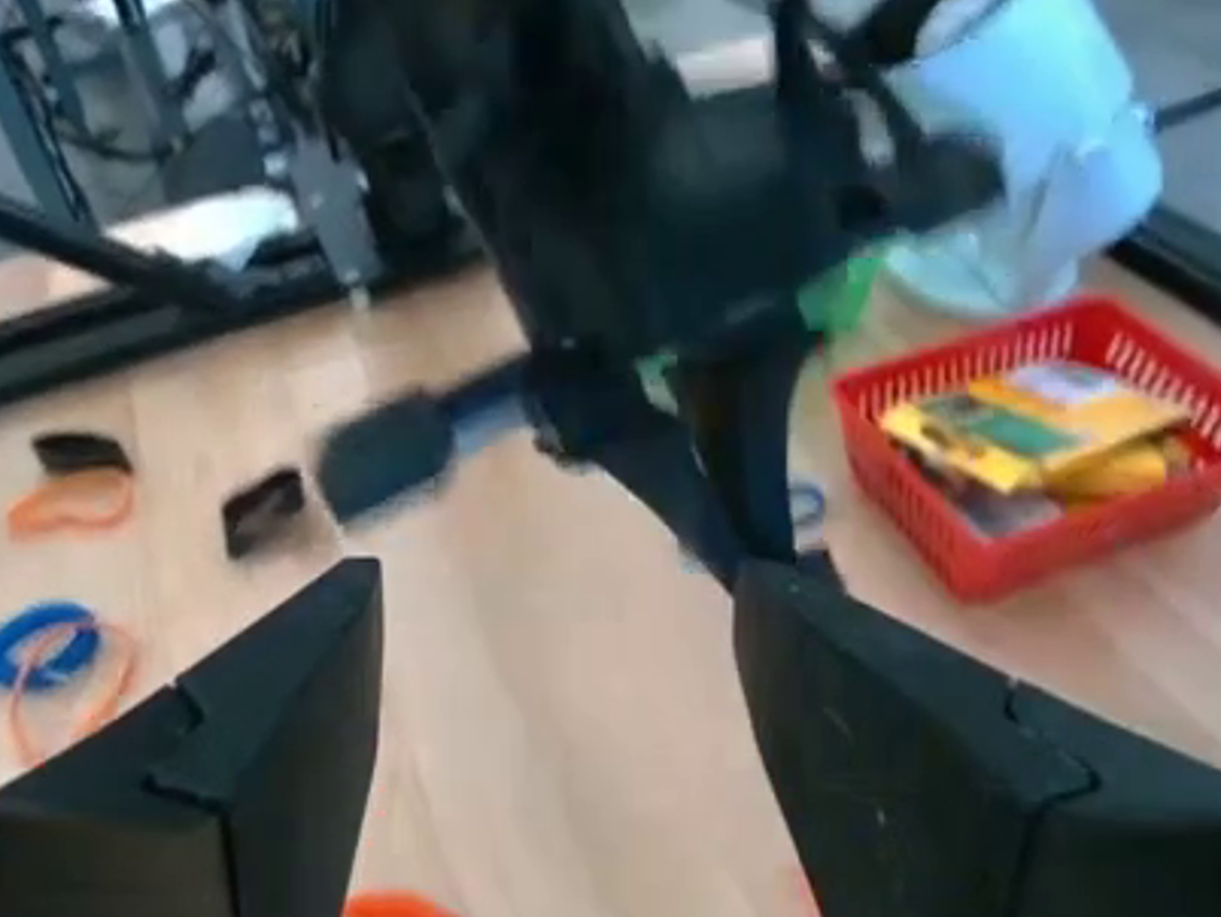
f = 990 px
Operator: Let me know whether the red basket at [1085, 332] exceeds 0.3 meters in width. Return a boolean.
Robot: false
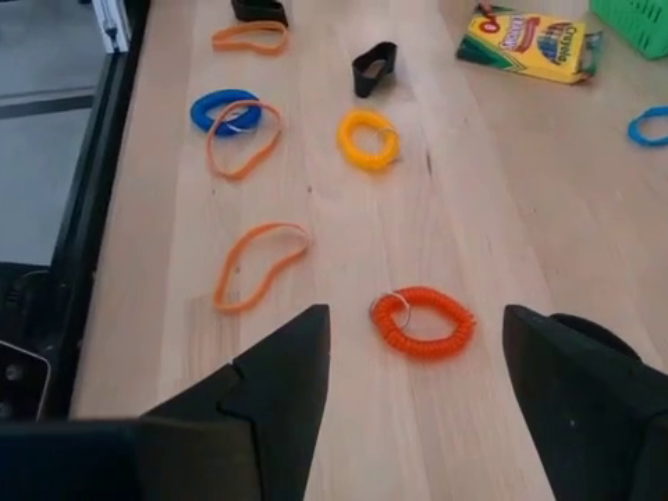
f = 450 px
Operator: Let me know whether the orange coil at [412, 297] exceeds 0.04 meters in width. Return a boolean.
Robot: true
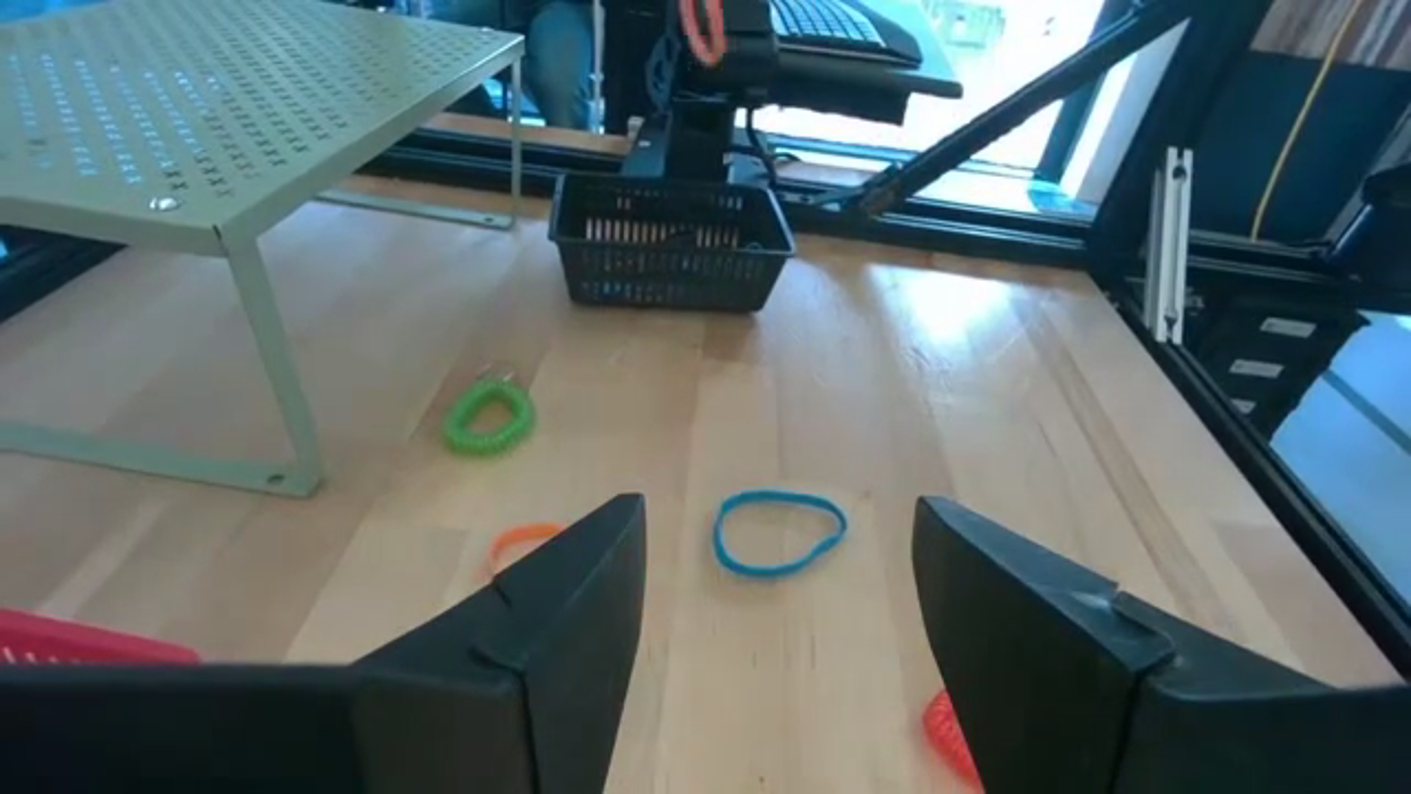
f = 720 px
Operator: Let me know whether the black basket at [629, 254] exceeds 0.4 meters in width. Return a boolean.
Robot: false
